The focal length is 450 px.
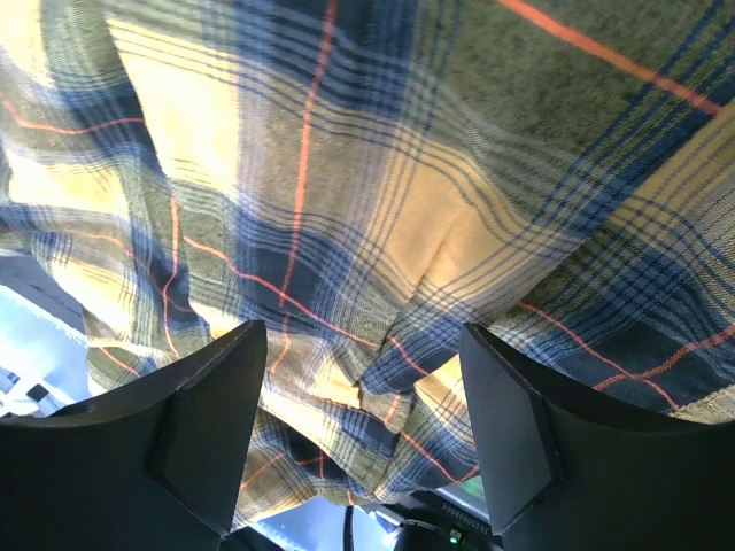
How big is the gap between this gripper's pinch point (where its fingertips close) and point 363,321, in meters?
0.03

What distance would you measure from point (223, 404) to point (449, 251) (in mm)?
75

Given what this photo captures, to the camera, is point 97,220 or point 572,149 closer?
point 572,149

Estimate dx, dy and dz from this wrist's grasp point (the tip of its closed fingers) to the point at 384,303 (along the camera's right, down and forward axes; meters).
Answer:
(0.008, -0.007, 0.018)

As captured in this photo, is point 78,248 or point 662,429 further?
point 78,248

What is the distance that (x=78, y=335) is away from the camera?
0.46 metres

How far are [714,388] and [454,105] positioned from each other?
99 mm

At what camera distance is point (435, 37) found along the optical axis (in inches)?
3.61

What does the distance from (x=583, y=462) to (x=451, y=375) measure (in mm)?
138

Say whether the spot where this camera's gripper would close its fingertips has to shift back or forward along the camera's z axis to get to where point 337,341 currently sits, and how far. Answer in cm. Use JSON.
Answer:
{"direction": "forward", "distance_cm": 5.5}

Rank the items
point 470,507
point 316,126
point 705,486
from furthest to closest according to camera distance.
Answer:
point 470,507
point 316,126
point 705,486

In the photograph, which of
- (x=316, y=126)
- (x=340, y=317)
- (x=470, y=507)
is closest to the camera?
(x=316, y=126)

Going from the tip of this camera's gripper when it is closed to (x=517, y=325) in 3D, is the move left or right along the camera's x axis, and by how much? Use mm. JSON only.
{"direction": "right", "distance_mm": 54}

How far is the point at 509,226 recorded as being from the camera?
0.374 ft

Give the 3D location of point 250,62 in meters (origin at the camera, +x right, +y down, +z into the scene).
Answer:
(-0.032, -0.058, 0.122)

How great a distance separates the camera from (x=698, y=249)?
102mm

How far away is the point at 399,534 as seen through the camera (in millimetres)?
318

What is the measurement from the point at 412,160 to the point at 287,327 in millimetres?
120

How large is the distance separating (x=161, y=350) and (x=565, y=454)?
0.951 feet

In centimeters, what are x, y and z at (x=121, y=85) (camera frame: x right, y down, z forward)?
(-9.2, -7.0, 16.5)

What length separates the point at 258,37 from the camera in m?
0.12

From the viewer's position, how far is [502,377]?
10.1 centimetres

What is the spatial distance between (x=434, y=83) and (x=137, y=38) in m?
0.09

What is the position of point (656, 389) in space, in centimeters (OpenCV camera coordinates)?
(8.4, 3.4, 13.0)

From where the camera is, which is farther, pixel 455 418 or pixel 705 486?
pixel 455 418

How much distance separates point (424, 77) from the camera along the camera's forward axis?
0.10 m

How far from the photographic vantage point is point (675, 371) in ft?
0.40
